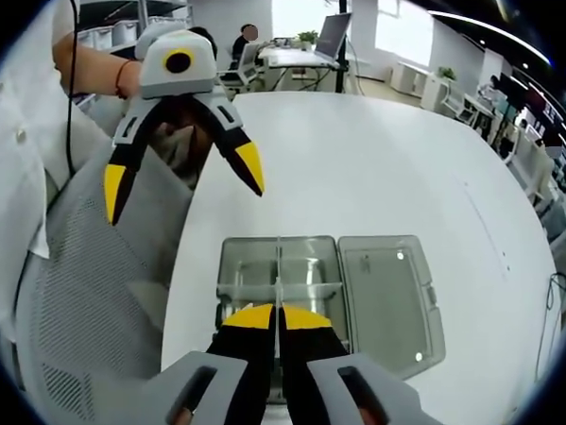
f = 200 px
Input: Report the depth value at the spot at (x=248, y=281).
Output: Depth: 21.4 cm.
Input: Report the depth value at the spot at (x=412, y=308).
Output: Depth: 16.5 cm.
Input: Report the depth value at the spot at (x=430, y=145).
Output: Depth: 42.3 cm.
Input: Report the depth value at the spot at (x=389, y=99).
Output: Depth: 281.6 cm.
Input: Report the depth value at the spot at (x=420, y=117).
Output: Depth: 55.9 cm.
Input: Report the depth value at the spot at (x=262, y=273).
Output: Depth: 22.1 cm.
